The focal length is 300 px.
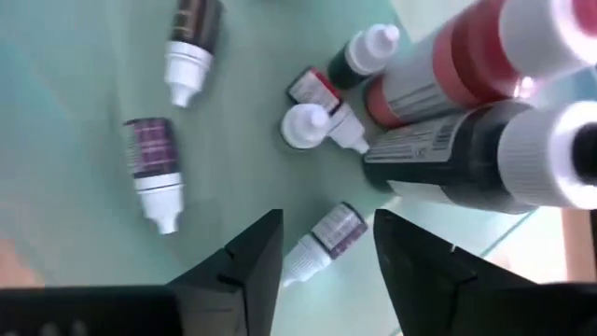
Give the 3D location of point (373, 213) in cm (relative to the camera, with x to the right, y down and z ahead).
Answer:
(3.8, 2.3, 16.3)

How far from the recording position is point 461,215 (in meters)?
0.18

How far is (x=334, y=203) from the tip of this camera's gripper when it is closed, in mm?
49

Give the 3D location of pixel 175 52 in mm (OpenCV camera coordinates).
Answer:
(-54, -50, 128)

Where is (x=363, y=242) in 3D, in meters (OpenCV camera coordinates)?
(0.032, 0.039, 0.162)

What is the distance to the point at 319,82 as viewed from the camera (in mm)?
143

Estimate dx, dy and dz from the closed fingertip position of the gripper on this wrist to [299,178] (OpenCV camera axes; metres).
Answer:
(-0.012, -0.014, 0.044)

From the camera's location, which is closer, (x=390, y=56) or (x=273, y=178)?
(x=390, y=56)

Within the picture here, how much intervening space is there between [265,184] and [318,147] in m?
0.03

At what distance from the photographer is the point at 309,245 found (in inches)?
5.80

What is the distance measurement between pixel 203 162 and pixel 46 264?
0.253 ft

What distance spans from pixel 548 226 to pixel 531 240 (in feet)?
0.05

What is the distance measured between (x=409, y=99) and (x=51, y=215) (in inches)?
6.21

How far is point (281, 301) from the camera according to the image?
151 millimetres

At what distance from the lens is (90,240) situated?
0.13 m

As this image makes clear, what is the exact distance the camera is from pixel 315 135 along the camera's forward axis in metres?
0.13

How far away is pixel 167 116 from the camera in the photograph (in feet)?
0.46

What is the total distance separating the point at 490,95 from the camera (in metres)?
0.09

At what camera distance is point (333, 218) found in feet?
0.49

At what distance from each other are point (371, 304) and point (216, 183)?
0.10 metres

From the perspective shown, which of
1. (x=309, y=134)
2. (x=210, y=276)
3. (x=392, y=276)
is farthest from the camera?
(x=309, y=134)

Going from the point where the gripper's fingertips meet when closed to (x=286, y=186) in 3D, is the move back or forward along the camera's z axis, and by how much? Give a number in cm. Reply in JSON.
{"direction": "forward", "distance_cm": 4.3}

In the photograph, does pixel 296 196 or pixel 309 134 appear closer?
pixel 309 134

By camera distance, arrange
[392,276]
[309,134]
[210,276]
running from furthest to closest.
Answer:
[309,134] > [392,276] > [210,276]

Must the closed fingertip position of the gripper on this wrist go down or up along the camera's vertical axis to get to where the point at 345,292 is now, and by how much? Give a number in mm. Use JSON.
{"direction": "down", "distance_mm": 46}

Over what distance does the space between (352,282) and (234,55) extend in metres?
0.13

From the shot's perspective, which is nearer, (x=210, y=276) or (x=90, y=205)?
(x=210, y=276)
